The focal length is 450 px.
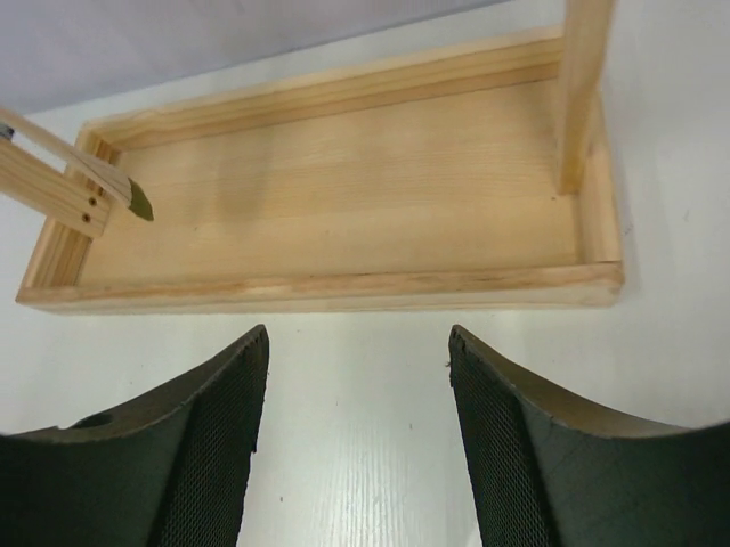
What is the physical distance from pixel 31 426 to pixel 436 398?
42.5 cm

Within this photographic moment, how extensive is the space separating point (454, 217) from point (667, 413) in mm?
212

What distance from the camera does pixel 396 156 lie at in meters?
0.43

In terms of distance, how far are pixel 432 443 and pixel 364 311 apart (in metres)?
0.12

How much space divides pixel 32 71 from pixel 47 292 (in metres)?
0.39

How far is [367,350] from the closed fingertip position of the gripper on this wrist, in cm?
23.1

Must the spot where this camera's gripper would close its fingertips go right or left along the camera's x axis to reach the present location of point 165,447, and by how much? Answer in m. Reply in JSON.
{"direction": "left", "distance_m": 0.030}

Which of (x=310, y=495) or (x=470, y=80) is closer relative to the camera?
(x=310, y=495)

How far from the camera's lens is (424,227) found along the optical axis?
0.40 m

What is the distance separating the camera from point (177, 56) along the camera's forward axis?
595mm

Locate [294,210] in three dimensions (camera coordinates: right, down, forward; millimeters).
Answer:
(-69, -65, 451)

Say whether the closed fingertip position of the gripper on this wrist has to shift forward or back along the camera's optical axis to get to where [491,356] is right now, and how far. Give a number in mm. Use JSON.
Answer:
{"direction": "back", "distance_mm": 32}

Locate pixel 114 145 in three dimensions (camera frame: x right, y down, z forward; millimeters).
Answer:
(-318, -166, 567)

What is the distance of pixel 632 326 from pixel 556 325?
51mm

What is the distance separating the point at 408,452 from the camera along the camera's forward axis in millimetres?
336

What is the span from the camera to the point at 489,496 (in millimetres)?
105

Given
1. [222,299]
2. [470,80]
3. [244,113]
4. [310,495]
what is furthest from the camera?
[244,113]

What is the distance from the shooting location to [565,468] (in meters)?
0.07

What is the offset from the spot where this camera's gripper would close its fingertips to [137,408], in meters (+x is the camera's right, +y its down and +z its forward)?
(-0.040, 0.004, -0.066)

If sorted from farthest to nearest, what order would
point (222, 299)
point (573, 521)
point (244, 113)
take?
point (244, 113) → point (222, 299) → point (573, 521)

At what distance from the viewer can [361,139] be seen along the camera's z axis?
45.8 cm

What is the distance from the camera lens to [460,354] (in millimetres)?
134

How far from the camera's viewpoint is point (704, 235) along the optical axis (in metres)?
0.33

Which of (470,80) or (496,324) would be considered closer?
(496,324)

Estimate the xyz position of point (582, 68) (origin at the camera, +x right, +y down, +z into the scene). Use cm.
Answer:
(12.3, -11.5, 24.7)

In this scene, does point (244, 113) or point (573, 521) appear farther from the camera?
point (244, 113)

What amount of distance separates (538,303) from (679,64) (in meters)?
0.25
